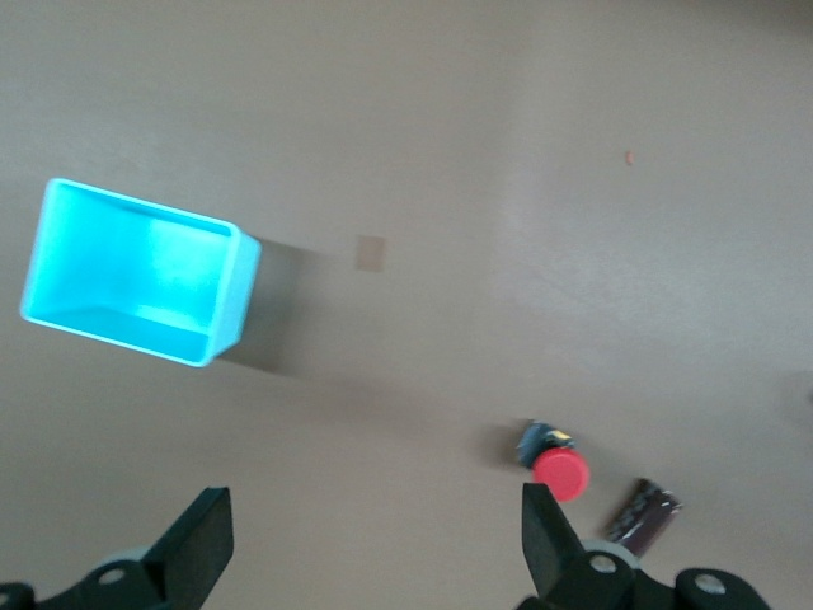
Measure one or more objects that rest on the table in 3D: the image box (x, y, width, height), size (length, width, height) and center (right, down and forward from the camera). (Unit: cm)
- blue plastic bin: [20, 178, 240, 188], [14.7, 11.0, 6.9], [-20.0, -2.4, 39.4] cm

